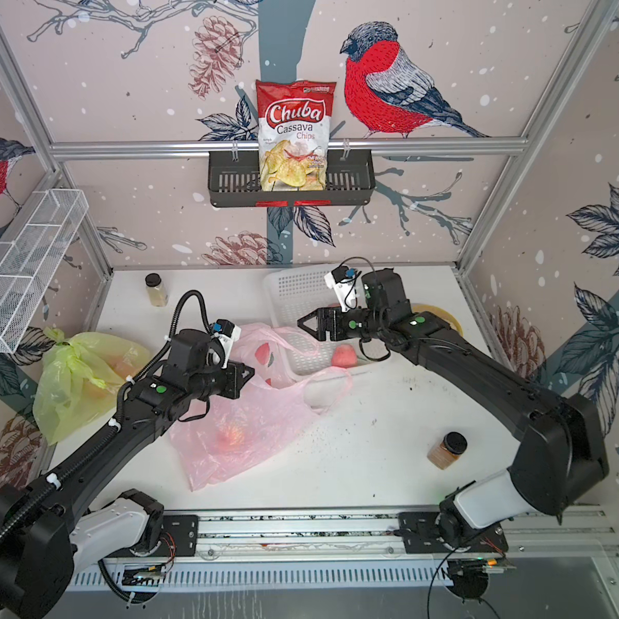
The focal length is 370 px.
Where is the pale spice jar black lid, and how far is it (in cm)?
(153, 280), 106.8 cm
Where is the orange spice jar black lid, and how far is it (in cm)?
(455, 443), 75.7 cm
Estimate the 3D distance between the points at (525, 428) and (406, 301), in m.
0.27
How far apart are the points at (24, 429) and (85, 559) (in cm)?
48.9
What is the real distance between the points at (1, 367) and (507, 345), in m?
1.28
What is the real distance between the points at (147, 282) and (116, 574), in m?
0.67
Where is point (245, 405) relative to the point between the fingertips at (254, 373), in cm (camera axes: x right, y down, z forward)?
-1.9, 7.6, 2.0
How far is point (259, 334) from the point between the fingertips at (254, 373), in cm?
10.2
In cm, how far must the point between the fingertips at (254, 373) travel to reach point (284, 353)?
12.4
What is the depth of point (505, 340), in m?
1.07
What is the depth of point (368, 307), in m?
0.68
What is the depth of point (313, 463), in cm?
84.1
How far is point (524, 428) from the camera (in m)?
0.43
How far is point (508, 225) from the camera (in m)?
1.11
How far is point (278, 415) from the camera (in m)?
0.82
